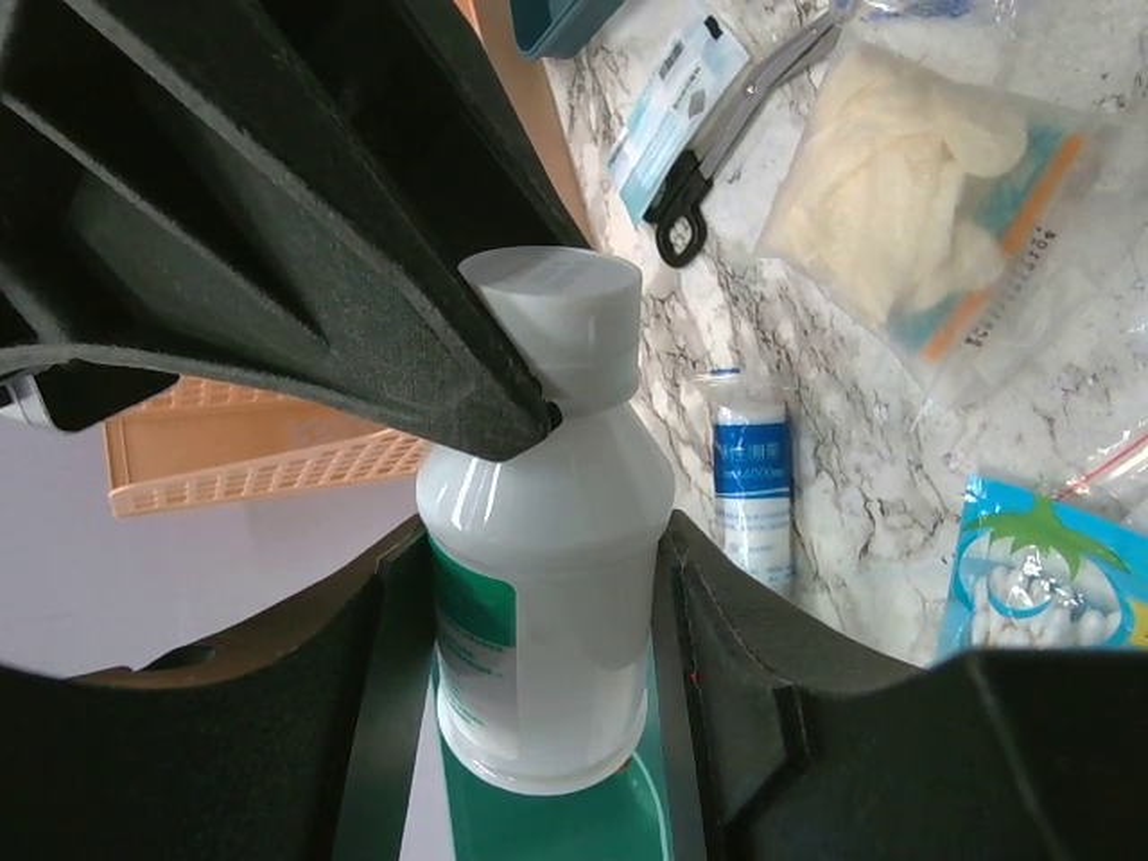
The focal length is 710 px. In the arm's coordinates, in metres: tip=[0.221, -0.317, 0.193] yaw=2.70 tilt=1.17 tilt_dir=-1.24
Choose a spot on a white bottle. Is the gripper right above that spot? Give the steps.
White bottle: pixel (544, 537)
Where the gripper would land: (996, 450)
Error right in the picture: about 0.035 m, after correcting for the viewing angle (in raw pixels, the point is left of the landing spot)
Error up in the picture: about 0.010 m, after correcting for the viewing angle (in raw pixels, the point is below the landing spot)
Picture right, in the arm's axes = (cos(yaw), sin(yaw)) = (cos(2.70), sin(2.70)) = (-0.904, 0.427)
Picture up, in the arm's axes = (-sin(yaw), cos(yaw)) = (-0.427, -0.904)
Move = error right * picture right + error up * picture up = 0.035 * (-0.904, 0.427) + 0.010 * (-0.427, -0.904) = (-0.036, 0.006) m
Target = tip + move = (0.221, -0.317) + (-0.036, 0.006) = (0.185, -0.311) m
Length of the move = sqrt((-0.036)^2 + 0.006^2) = 0.036 m
Lined up (within 0.02 m)? 0.036 >= 0.02, so no
